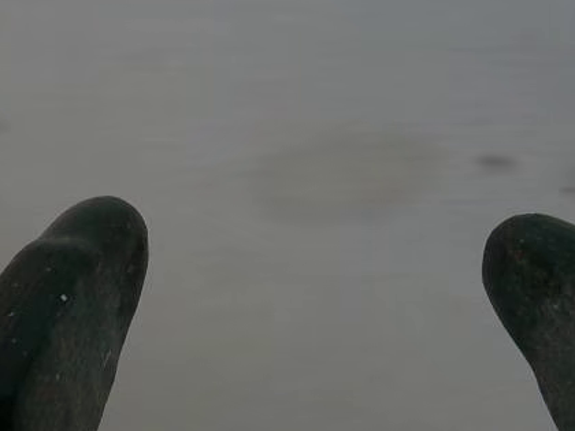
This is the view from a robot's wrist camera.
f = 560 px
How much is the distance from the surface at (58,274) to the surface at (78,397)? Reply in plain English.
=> Best guess: 17 millimeters.
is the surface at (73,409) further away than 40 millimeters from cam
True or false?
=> true
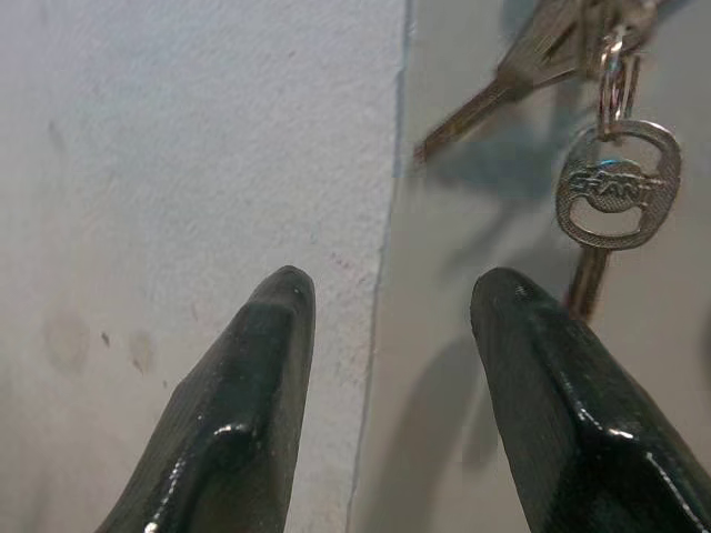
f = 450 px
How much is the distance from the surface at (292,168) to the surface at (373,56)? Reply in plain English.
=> Best guess: 48 millimeters.
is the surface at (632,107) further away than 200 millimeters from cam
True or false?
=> false
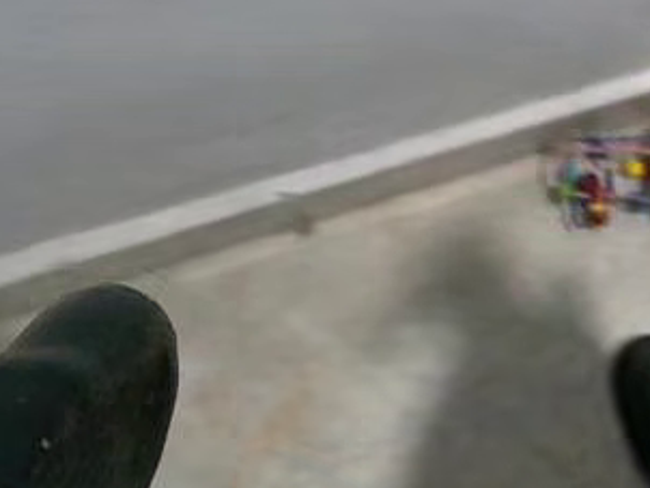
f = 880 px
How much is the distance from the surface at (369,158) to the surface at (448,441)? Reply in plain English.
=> Best guess: 225 millimeters.
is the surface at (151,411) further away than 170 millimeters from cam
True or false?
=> false
